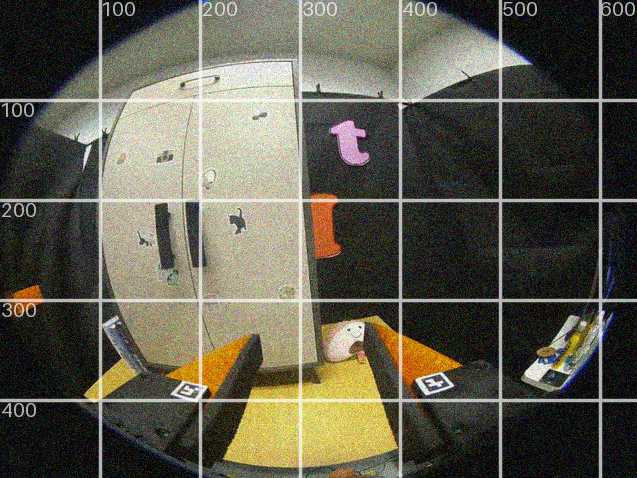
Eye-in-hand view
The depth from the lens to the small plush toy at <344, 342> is 65 centimeters.
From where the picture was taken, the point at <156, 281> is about 38 centimeters away.
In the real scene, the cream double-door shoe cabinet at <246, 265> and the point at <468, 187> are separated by 96 centimeters, point to point.
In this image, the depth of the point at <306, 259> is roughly 45 centimeters.
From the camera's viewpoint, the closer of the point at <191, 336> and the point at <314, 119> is the point at <191, 336>.
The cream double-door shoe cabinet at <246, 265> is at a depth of 43 centimeters.
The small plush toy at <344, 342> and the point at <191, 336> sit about 50 centimeters from each other.
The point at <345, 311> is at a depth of 95 centimeters.
